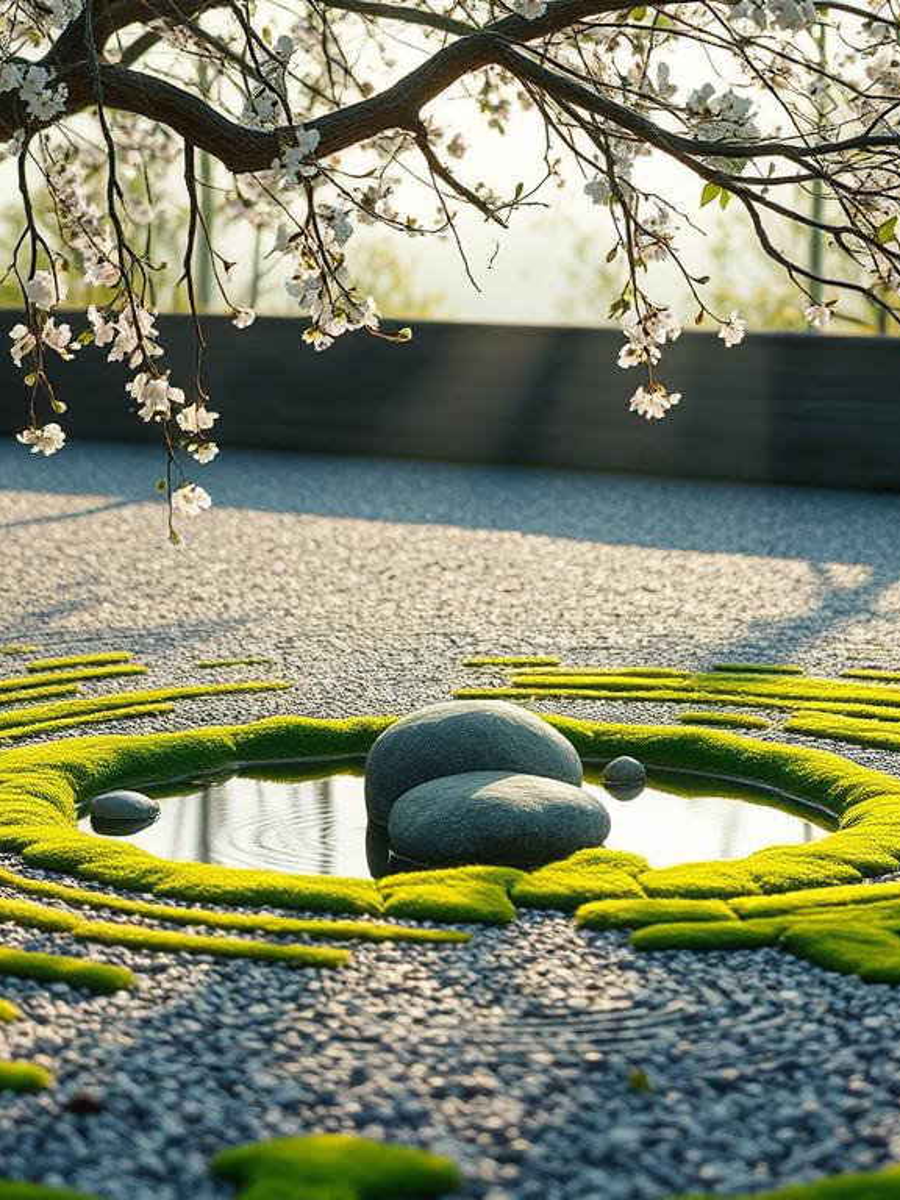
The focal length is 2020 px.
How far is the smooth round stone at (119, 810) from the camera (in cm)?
843.0
